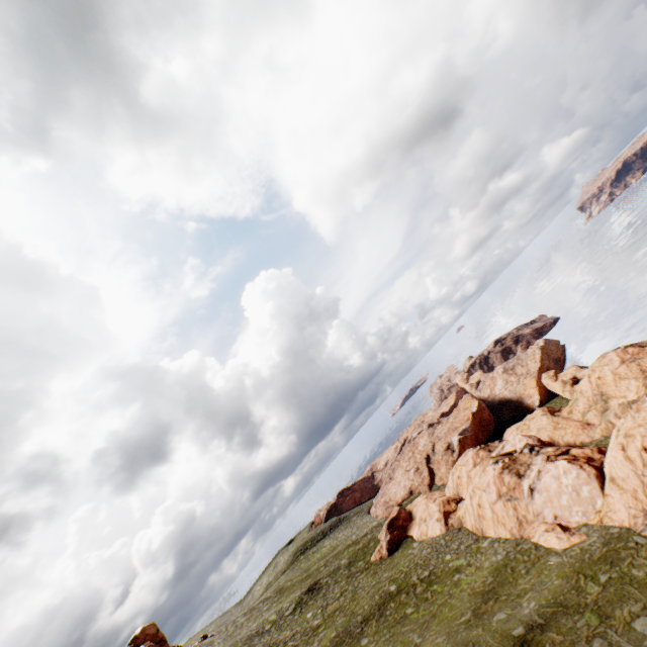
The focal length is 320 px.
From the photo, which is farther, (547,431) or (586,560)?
(547,431)

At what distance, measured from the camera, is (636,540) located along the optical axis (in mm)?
21625

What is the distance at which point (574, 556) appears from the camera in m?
23.8

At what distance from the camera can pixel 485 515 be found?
36.2 metres

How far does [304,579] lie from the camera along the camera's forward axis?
5938 centimetres

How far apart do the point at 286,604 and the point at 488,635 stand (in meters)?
40.7

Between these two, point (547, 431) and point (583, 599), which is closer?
point (583, 599)

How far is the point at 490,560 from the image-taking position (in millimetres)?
30250

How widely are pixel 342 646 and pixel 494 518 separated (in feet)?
65.6

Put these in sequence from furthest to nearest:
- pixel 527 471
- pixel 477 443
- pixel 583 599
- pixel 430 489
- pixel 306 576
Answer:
1. pixel 477 443
2. pixel 430 489
3. pixel 306 576
4. pixel 527 471
5. pixel 583 599

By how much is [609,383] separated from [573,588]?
3687 cm

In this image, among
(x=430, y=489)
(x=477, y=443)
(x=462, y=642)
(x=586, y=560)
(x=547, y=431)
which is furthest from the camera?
(x=477, y=443)

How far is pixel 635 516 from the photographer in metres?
23.4

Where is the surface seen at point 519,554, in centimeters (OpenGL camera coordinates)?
(1726, -2038, -2855)

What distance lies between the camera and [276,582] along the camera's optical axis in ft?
226

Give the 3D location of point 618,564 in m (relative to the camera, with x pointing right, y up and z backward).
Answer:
(18.53, -15.16, -20.34)

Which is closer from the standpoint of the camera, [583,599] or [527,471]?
[583,599]

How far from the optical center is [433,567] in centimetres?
3569

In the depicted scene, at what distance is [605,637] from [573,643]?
4.99ft

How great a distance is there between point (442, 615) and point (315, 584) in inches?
1277

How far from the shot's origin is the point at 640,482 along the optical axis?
77.6ft

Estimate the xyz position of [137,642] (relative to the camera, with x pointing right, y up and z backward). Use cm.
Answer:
(-2856, -4911, -4981)

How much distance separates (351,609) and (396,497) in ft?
129
